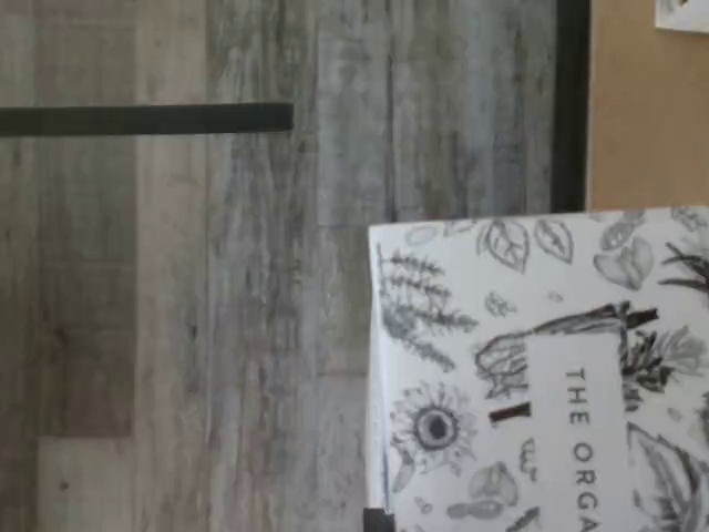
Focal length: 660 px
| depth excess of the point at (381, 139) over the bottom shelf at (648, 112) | 0.077 metres. |
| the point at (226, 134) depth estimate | 0.435 metres. |
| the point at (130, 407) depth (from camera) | 0.439 metres. |
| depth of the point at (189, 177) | 0.436 metres. |
